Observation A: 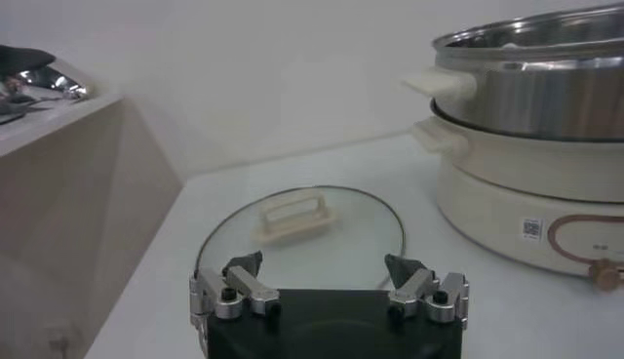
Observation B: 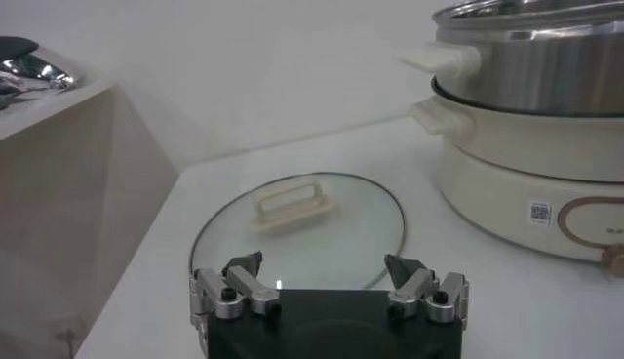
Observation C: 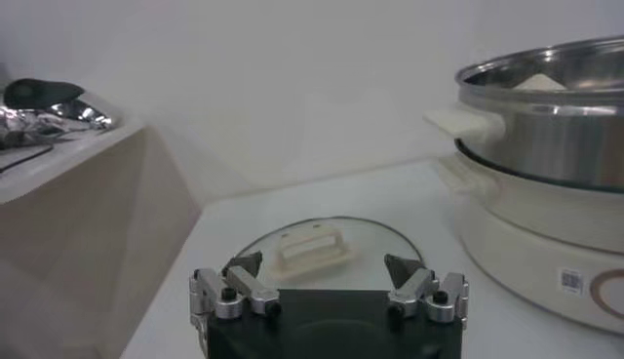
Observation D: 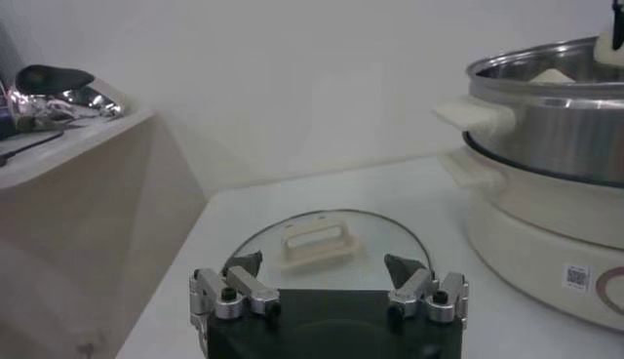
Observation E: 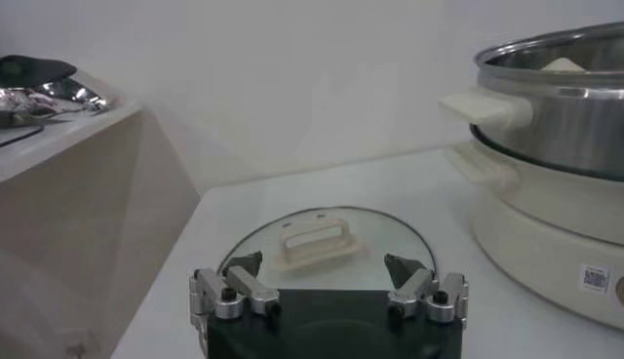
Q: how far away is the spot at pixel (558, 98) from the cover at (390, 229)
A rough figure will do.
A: About 27cm apart.
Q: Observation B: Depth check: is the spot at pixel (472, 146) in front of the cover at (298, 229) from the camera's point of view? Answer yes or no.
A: Yes.
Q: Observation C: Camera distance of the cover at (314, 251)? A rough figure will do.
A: It's 42cm away.
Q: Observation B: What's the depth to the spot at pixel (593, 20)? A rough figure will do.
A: Maybe 20cm.
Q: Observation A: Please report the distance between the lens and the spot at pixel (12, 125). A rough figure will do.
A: Approximately 43cm.
